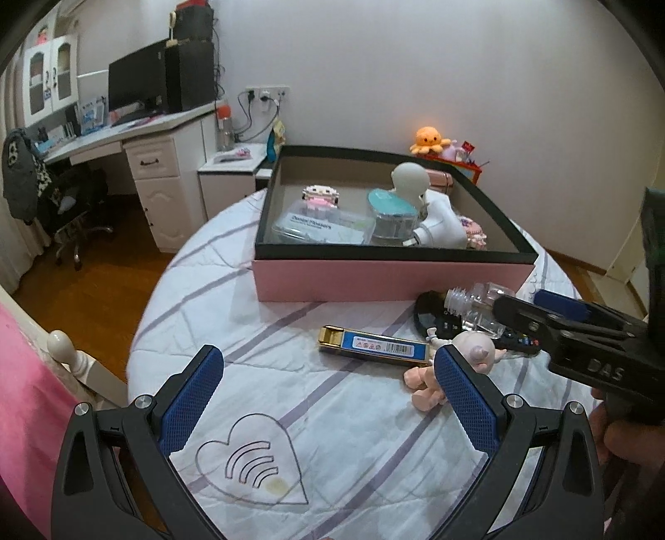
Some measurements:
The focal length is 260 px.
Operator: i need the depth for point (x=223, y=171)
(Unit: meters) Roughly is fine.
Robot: 1.04 m
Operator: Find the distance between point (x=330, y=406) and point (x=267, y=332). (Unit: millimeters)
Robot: 71 mm
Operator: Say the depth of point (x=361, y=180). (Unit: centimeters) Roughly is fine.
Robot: 37 cm
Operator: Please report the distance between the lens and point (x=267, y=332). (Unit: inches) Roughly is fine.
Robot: 7 in
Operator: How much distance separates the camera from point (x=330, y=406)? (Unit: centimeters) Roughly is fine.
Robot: 15 cm
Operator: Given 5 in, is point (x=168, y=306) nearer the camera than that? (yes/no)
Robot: no
